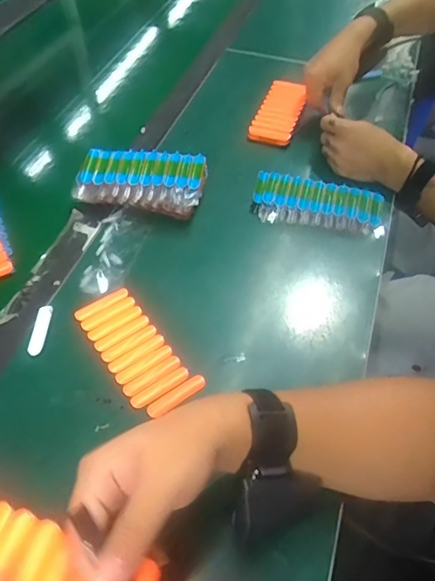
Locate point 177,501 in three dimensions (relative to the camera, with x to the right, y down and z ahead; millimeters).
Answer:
(-24, 128, 281)

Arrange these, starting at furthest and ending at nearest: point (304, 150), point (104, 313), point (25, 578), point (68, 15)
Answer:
point (68, 15) → point (304, 150) → point (104, 313) → point (25, 578)

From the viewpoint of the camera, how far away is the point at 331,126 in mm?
637

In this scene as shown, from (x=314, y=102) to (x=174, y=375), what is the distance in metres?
0.476

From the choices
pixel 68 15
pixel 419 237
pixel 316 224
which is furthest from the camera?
pixel 68 15

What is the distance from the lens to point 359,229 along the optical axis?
1.941 feet

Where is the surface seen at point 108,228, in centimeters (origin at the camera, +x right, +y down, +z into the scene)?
(-13.9, -8.0, 59.2)

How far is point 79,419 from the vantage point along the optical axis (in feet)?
1.453

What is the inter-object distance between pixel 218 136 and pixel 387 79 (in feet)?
1.185

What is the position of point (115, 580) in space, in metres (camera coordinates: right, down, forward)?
(-0.055, 0.156, 0.248)

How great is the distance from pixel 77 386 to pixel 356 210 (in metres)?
0.400

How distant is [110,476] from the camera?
0.918 ft

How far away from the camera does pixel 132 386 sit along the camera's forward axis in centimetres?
46.2

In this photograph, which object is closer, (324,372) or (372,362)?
(324,372)

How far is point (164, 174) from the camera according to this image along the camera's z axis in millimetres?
594

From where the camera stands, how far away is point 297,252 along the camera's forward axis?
585mm

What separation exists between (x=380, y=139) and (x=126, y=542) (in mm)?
547

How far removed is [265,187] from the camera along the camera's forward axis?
624 millimetres

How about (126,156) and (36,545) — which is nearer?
(36,545)

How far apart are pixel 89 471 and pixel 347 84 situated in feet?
2.128

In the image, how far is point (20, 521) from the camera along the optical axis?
27.6cm

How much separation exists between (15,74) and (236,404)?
192.8 centimetres

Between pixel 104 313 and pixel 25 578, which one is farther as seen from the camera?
pixel 104 313
